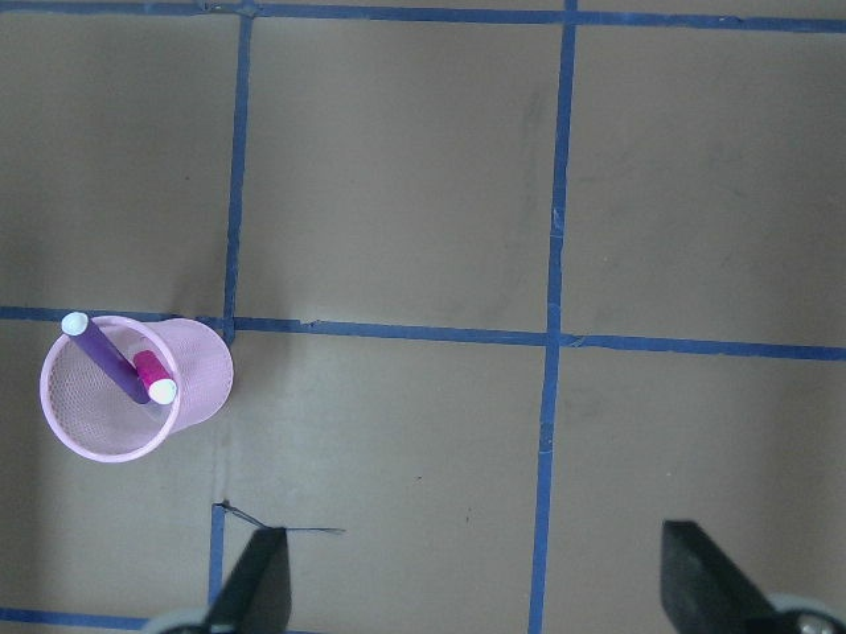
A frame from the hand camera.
**Does the purple pen at (77, 326) lie left or right of the jaws? Tell me briefly.**
Easy: left.

**how far forward along the tool axis is the purple pen at (77, 326) relative to the finger tips
Tell me briefly.**
Close to 0.156 m.

**Vertical misalignment, gripper frame, to the purple pen at (77, 326): how much and which way? Tell me briefly.**
Jog 0.036 m up.

